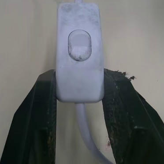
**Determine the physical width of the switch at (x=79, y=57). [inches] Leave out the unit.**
0.4

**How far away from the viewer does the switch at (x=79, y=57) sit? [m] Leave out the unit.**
0.082

